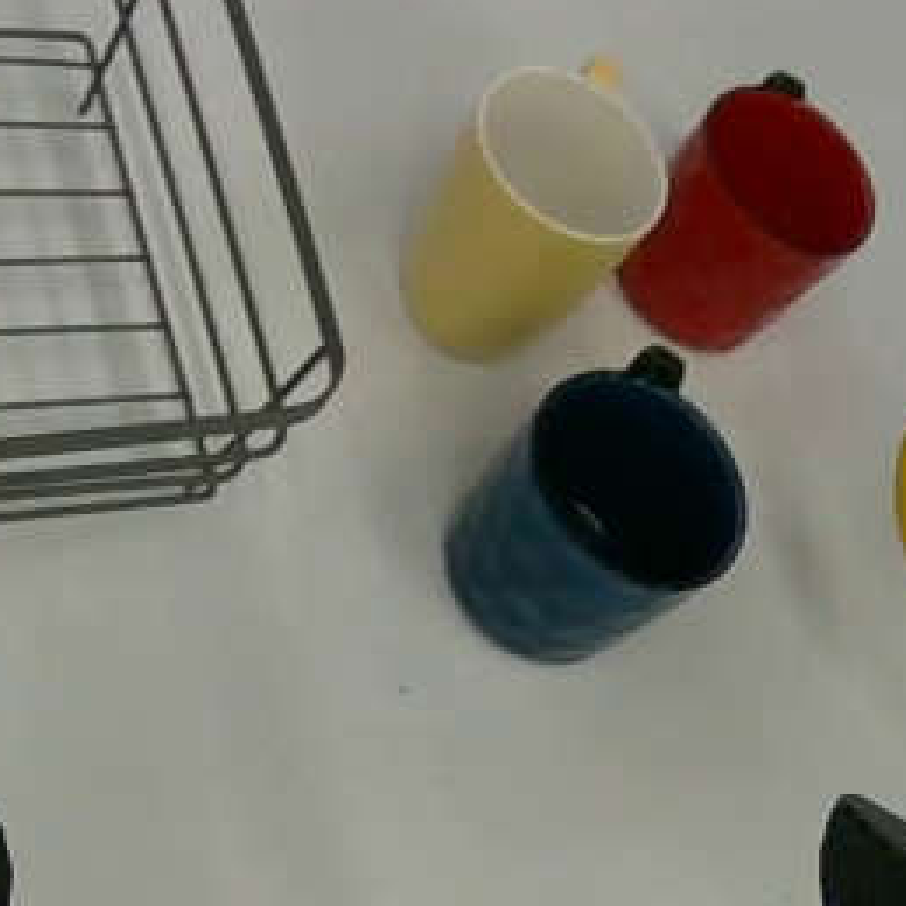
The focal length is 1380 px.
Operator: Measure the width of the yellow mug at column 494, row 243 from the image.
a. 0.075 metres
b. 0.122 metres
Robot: a
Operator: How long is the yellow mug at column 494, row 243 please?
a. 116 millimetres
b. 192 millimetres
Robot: a
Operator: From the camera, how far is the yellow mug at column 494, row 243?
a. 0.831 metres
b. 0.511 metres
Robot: b
